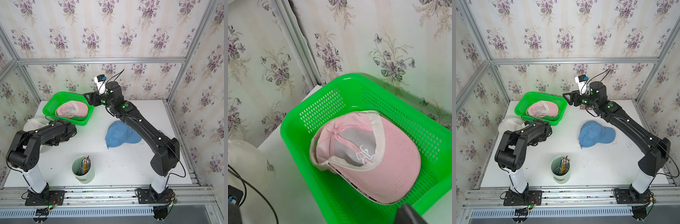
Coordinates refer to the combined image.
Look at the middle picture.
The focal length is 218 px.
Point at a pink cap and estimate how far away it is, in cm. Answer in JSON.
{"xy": [376, 157], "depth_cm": 50.1}
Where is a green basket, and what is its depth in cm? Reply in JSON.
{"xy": [292, 133], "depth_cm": 58.1}
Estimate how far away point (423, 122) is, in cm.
43.5
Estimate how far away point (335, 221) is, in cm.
36.7
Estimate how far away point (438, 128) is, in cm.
41.2
